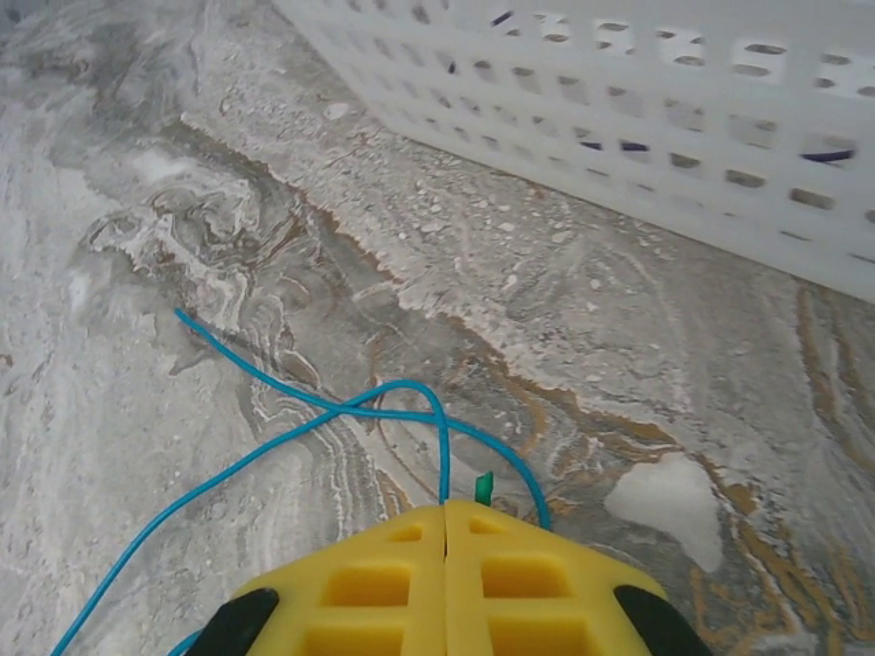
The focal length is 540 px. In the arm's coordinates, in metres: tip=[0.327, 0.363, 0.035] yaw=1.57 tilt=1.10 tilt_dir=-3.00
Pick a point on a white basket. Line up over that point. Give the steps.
White basket: at (693, 116)
Going straight down, the gripper lands at: (467, 552)
Error right in the picture ≈ 0.052 m
Error up in the picture ≈ 0.050 m
Picture right, in the arm's axes = (cos(yaw), sin(yaw)) = (cos(1.57), sin(1.57)) = (0.001, 1.000)
Picture up, in the arm's axes = (-sin(yaw), cos(yaw)) = (-1.000, 0.001)
Move = error right × picture right + error up × picture up = 0.052 × (0.001, 1.000) + 0.050 × (-1.000, 0.001) = (-0.050, 0.052) m
Goal = tip + move = (0.327, 0.363) + (-0.050, 0.052) = (0.277, 0.415) m
Length of the move = √((-0.050)² + 0.052²) = 0.072 m
Lined up before the move (within 0.02 m)? 0.072 ≥ 0.02, so no
